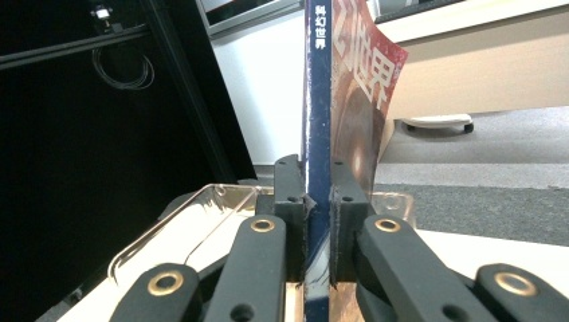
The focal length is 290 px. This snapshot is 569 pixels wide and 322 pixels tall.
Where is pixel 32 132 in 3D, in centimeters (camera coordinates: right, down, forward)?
(-94.5, -10.7, 109.0)

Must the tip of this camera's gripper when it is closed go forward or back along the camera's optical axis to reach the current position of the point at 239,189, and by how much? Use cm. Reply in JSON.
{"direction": "forward", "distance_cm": 21.9}

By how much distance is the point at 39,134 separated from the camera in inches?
43.53

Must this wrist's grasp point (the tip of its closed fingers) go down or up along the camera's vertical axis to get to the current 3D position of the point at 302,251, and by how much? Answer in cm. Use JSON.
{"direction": "down", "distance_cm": 1.9}

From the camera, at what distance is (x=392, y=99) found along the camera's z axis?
1.318 m

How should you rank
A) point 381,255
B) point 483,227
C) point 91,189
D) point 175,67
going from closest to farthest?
point 381,255, point 483,227, point 91,189, point 175,67

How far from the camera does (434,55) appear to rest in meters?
1.138

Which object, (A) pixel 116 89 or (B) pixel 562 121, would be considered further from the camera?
(B) pixel 562 121

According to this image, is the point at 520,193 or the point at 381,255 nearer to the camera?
the point at 381,255

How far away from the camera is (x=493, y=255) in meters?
0.318

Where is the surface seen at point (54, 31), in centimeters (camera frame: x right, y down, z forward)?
(-89.7, -50.5, 113.2)

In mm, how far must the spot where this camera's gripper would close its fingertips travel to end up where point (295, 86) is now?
1499

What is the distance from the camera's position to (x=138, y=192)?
1.441 metres

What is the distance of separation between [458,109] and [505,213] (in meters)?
0.447

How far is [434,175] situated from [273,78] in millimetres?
963

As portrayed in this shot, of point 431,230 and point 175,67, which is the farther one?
point 175,67

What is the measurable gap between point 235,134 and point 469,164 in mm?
1214

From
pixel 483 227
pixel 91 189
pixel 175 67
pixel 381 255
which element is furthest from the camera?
pixel 175 67

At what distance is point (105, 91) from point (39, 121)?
286 millimetres

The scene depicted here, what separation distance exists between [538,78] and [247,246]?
1353mm

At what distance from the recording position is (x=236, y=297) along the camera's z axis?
2.06 inches

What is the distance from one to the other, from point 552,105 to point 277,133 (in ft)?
4.046

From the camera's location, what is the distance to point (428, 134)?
1.780 metres

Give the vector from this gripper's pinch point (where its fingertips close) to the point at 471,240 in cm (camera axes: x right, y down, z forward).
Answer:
(21.3, 8.8, 22.9)

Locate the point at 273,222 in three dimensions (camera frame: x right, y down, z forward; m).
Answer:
(-0.003, 0.016, 0.074)

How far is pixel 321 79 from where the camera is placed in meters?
0.086

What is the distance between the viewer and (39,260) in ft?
3.647
